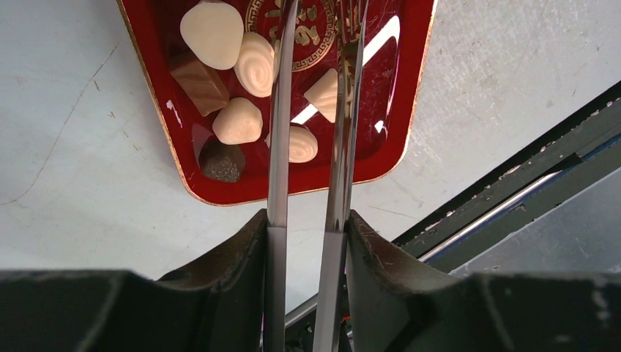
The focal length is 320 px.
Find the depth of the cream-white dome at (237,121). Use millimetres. The depth is 203 millimetres.
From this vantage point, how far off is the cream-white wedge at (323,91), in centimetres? Looks like 20.6 centimetres.
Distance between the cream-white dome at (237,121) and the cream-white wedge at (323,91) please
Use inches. I get 2.3 inches.
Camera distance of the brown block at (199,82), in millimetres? 181 millimetres or so.
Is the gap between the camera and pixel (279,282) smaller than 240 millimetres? yes
